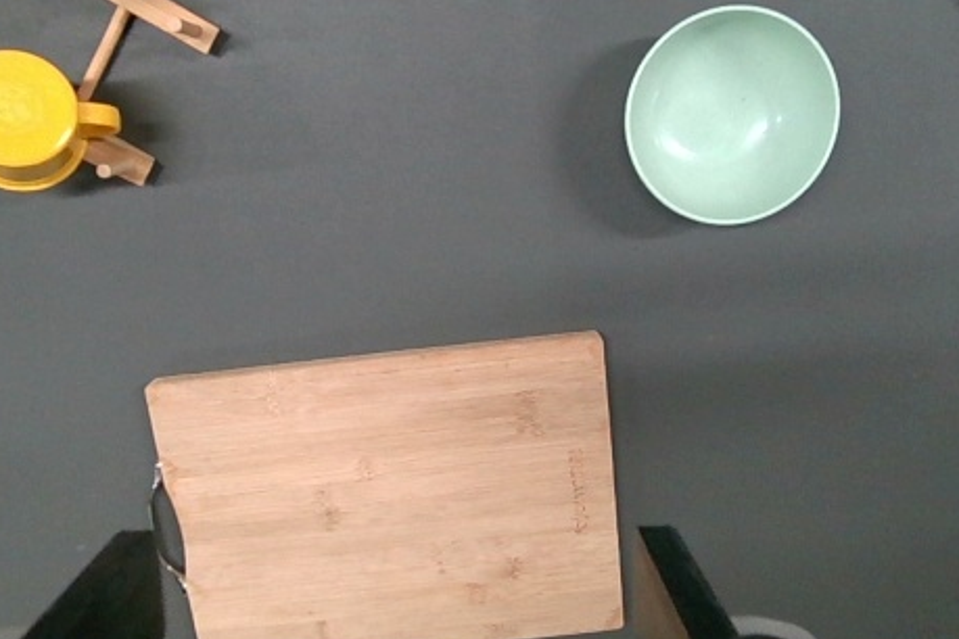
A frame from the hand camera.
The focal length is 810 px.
Query: Is the wooden cutting board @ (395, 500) at a distance of less than 75 cm from the tips of the gripper fingers?
Result: Yes
